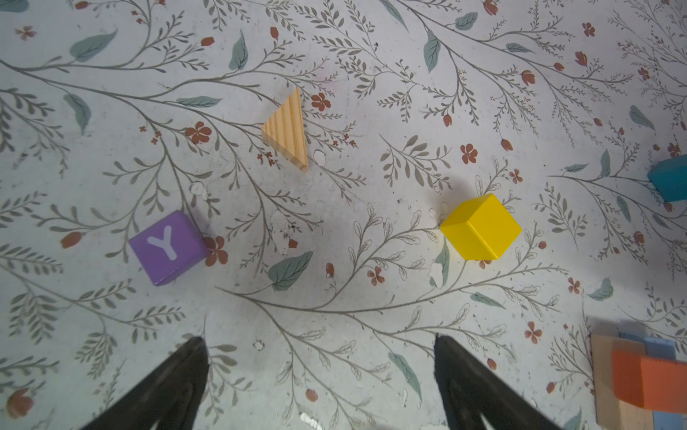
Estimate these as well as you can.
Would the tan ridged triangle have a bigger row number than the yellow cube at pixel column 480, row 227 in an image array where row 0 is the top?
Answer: no
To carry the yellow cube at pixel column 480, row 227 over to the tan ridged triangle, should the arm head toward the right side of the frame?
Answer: no
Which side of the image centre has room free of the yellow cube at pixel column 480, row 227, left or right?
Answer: left
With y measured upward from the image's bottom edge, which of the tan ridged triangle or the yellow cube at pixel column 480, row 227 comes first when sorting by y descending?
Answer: the tan ridged triangle
